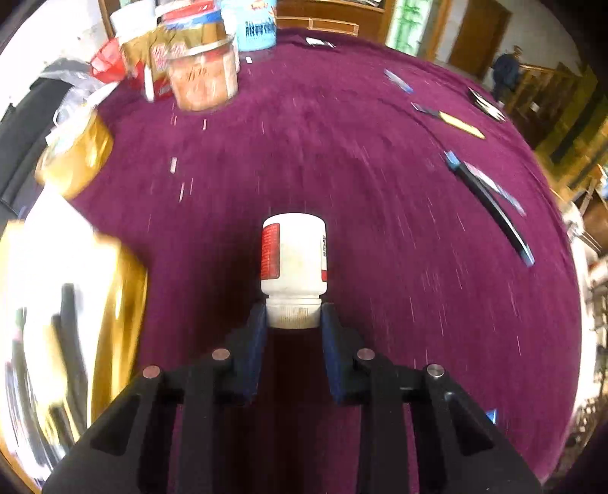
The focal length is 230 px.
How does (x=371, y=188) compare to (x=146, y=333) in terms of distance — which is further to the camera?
(x=371, y=188)

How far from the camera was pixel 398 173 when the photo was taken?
0.640 feet

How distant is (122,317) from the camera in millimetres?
110

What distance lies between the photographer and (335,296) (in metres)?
0.146

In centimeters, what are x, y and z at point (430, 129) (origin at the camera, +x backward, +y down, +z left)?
(-23.6, -15.6, -17.9)

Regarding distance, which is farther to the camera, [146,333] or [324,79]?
[324,79]

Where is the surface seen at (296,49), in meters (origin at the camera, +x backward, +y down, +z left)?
(-0.325, -0.383, -0.008)

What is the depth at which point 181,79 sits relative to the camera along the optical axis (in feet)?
0.619

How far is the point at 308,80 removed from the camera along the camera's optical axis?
26.2 centimetres

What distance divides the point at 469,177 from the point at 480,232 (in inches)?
2.58

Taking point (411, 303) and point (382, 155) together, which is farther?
point (382, 155)

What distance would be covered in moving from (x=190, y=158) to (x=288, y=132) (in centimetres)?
9.7

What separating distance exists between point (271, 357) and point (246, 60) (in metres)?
0.417

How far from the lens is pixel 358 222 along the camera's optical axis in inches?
6.69

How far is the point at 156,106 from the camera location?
0.236m

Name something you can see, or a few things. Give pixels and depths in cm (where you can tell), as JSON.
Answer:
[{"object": "purple cloth", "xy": [342, 171], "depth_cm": 19.0}, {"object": "long black pen", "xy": [494, 212]}, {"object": "gold tray", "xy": [117, 304], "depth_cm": 10.6}, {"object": "white bottle", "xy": [293, 254], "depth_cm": 11.5}, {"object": "tape roll", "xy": [76, 160]}]

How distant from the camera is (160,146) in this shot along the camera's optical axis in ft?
0.657

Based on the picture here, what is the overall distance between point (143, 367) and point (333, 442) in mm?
132
